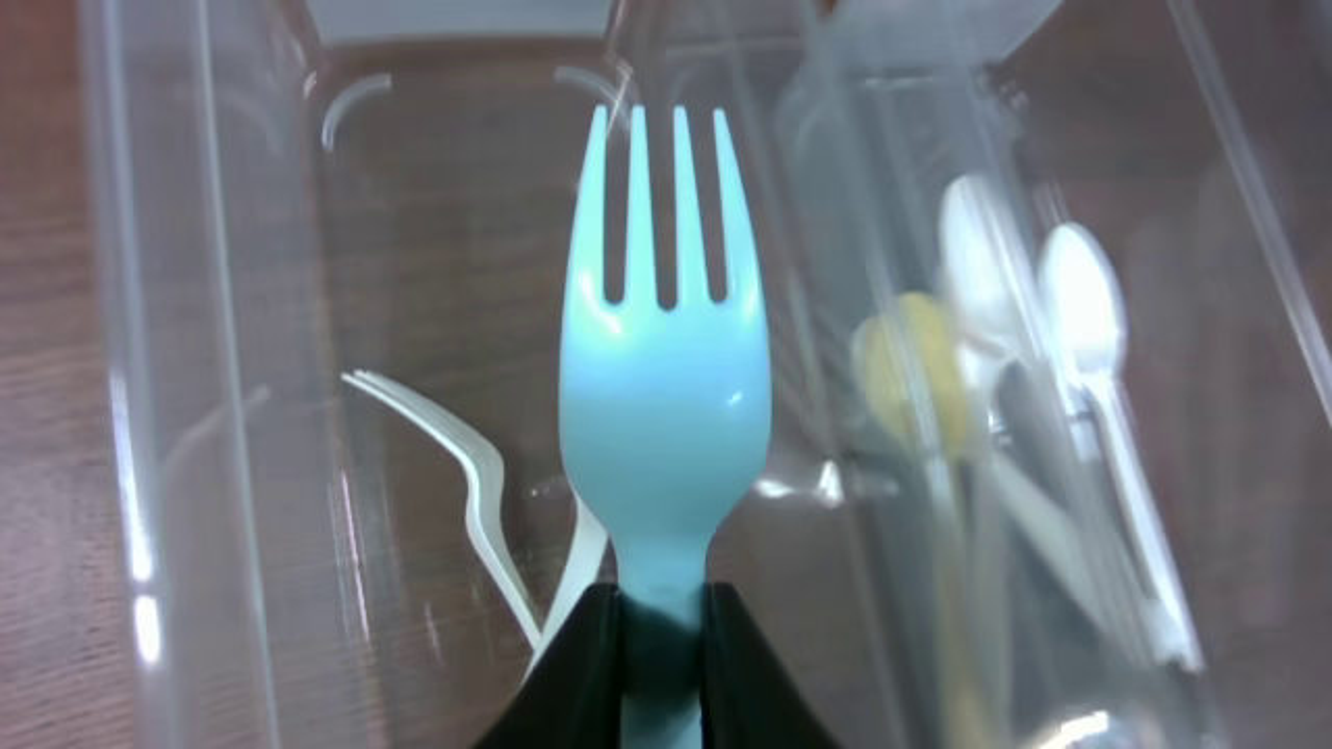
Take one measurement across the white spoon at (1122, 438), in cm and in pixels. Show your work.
Actual size ≈ 16.8 cm
Edges: (1063, 226), (1186, 667)
Size in pixels = √((1186 − 1063)² + (667 − 226)²) = 458 px
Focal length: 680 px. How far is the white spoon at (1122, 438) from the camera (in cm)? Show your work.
Distance = focal length × actual size ÷ size in pixels = 680 × 16.8 ÷ 458 = 24.9 cm
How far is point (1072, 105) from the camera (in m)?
0.289
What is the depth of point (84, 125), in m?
0.198
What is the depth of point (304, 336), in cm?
20.0
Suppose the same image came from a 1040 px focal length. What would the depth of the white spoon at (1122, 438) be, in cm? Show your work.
Distance = focal length × actual size ÷ size in pixels = 1040 × 16.8 ÷ 458 = 38.1 cm
